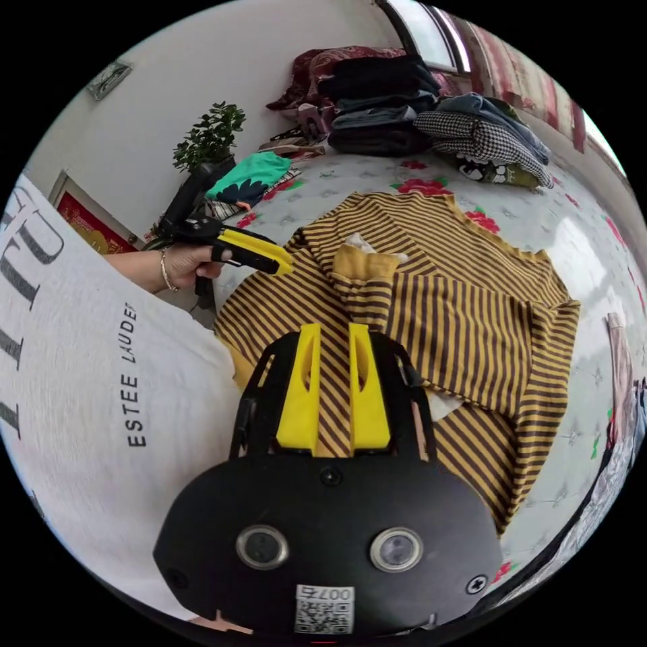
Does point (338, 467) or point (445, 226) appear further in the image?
point (445, 226)

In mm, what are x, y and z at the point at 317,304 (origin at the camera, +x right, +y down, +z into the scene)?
(-7, -38, 319)

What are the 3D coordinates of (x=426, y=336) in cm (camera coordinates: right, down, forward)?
(13.6, 1.2, 22.5)

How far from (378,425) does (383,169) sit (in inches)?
26.55

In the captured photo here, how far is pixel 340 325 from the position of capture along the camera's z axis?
0.957 feet

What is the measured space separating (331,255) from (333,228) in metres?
0.09

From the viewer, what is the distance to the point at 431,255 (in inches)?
11.32

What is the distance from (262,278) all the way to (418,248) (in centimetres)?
30.9

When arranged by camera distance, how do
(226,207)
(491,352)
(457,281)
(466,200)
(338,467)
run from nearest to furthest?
(338,467)
(491,352)
(457,281)
(466,200)
(226,207)

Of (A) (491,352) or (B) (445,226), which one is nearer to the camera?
(A) (491,352)

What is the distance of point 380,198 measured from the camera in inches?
14.83

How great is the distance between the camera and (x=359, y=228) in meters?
0.36

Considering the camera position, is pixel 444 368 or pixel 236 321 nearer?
pixel 444 368

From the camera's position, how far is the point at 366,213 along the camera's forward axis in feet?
1.22

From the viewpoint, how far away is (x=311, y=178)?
0.54m

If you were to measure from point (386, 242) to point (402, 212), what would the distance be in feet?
0.34

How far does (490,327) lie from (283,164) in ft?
2.67

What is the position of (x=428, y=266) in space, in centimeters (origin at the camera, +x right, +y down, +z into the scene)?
(17.7, -10.1, 27.6)

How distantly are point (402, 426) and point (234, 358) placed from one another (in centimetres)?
32.7

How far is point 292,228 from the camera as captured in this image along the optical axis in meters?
0.44

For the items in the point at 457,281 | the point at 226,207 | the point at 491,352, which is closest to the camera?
the point at 491,352

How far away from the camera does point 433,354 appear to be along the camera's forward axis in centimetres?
21.4

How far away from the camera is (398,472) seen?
1.67 inches
